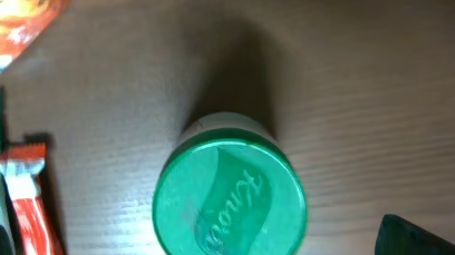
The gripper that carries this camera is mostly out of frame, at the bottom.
> Please report the left/right offset of the green-lidded Kraft canister at column 230, row 214 from the gripper.
Right by 2 centimeters
> How deep is the green-lidded Kraft canister at column 230, row 214 relative to the fingertips, in the gripper's pointing direction?
~5 centimeters
